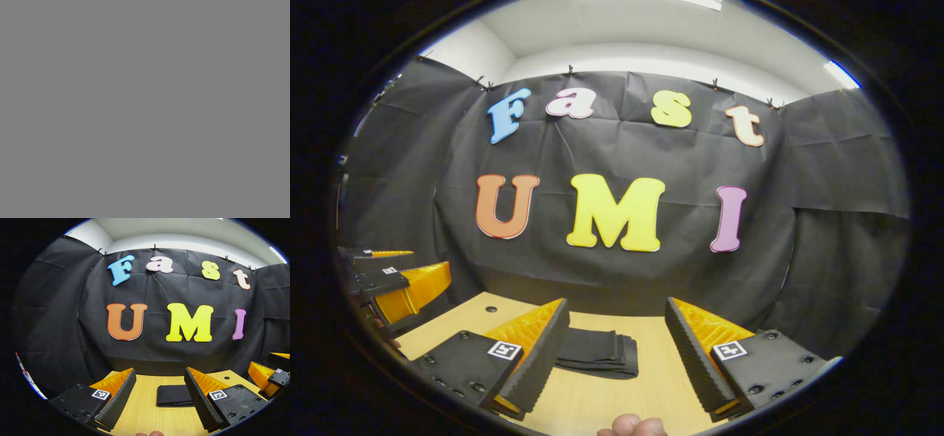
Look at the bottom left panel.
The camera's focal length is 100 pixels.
<question>please estimate depth for point (x=152, y=369)
1: 1.552 m 2: 3.337 m 3: 0.722 m 4: 7.174 m</question>
<answer>3</answer>
<question>What is the depth value of point (x=146, y=301)?
1: 1.344 m 2: 0.710 m</question>
<answer>2</answer>
<question>Between point (x=221, y=264) and point (x=234, y=382), which is at greater depth?
1: point (x=221, y=264) 2: point (x=234, y=382)</question>
<answer>1</answer>
<question>Point (x=158, y=267) to point (x=146, y=301), how far?
1: 1.189 m 2: 0.355 m 3: 0.649 m</question>
<answer>2</answer>
<question>How much distance separates the camera from point (x=183, y=359)?
1: 1.405 m 2: 2.983 m 3: 0.662 m</question>
<answer>3</answer>
<question>how far away is point (x=158, y=267) from the camera in this shot
1: 0.983 m 2: 0.684 m</question>
<answer>2</answer>
